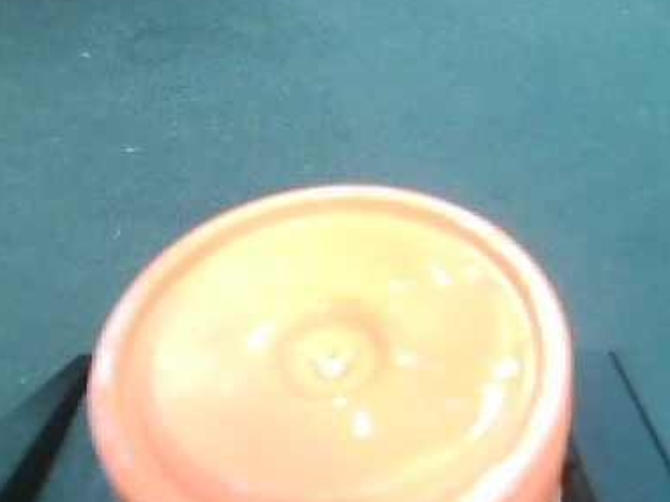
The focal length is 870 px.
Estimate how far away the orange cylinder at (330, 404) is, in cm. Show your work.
Actual size ≈ 4.6 cm
Edge pixels: (91, 404), (570, 404)
Size in pixels = 570 − 91 = 479 px
Depth = focal length × actual size / size in pixels = 870 × 4.6 / 479 = 8.4 cm
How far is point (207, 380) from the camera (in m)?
0.087
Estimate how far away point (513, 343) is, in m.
0.088
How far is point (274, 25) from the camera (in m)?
0.734
